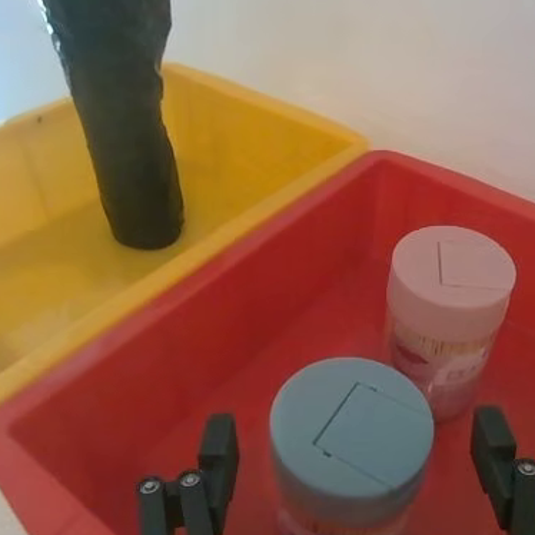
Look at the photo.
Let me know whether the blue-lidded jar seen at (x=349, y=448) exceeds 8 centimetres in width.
no

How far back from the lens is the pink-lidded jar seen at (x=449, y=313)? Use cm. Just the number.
20.9

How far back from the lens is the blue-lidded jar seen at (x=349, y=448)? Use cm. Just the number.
15.8

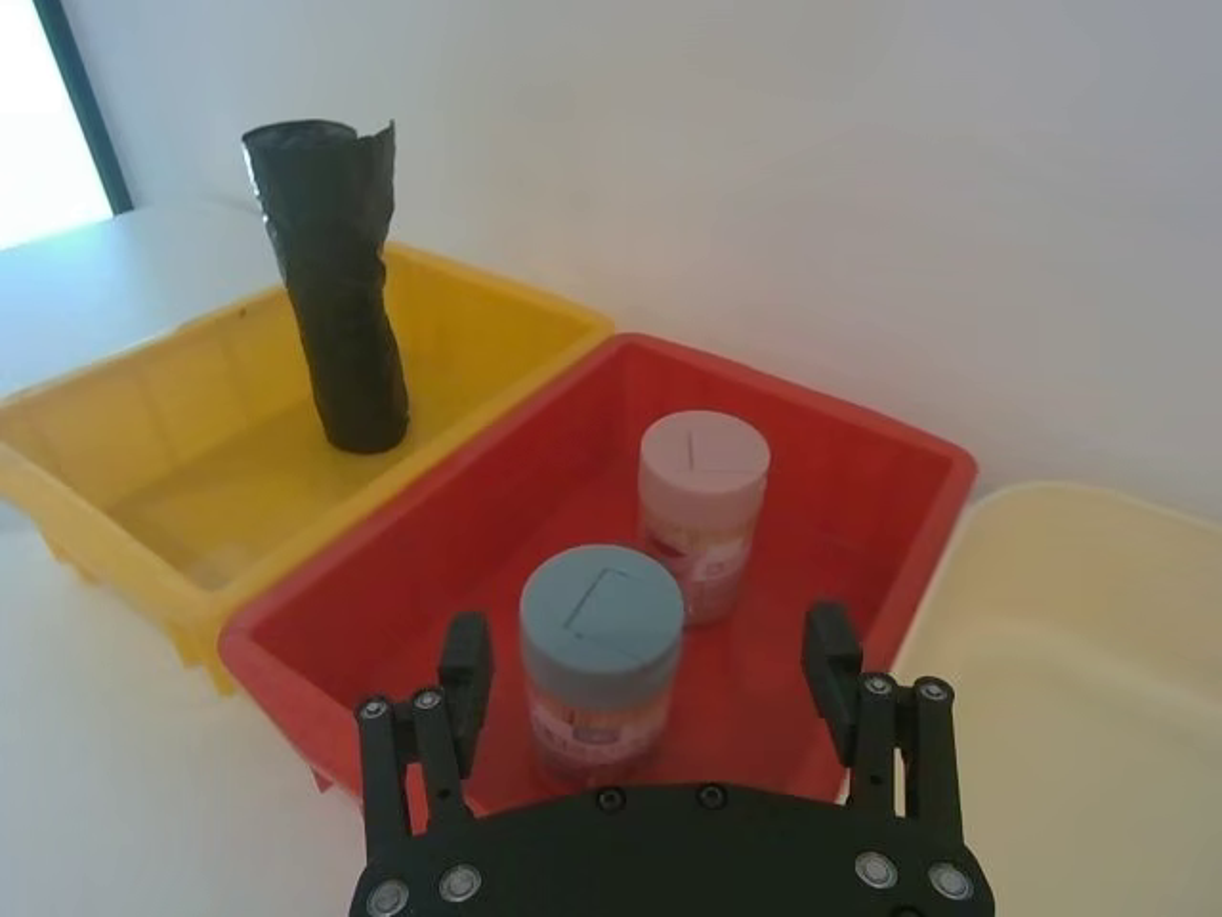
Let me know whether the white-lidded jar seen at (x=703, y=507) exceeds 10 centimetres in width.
no

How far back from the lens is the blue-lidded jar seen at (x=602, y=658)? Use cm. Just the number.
21.1

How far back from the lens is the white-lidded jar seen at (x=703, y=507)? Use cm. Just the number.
27.4

